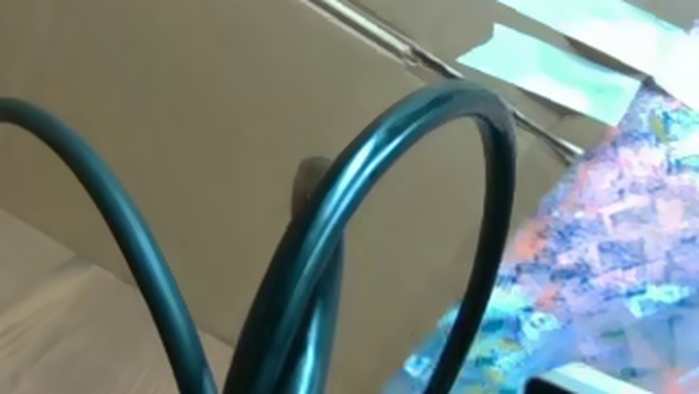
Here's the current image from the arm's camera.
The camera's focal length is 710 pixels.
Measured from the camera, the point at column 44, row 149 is 86.9 cm away.
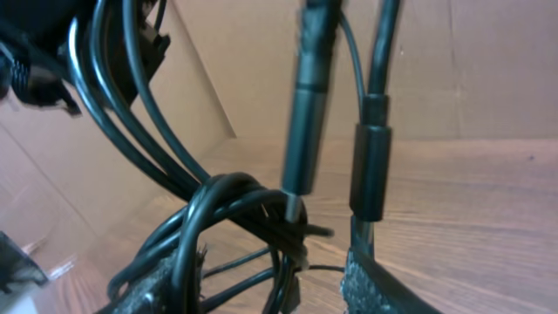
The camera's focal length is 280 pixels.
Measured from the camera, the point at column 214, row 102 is 117.0 cm away.
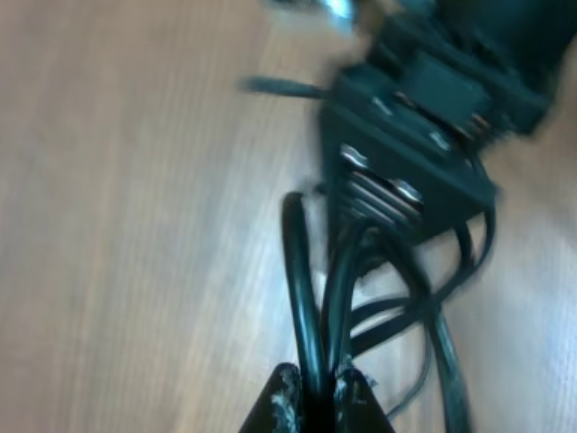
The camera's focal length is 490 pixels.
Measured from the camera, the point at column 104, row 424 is 41.7 cm away.
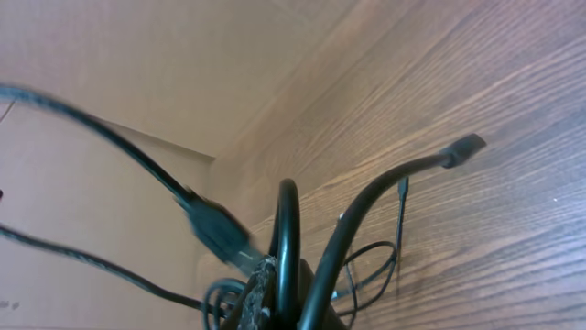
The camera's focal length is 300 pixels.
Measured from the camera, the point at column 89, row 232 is 87.5 cm away.
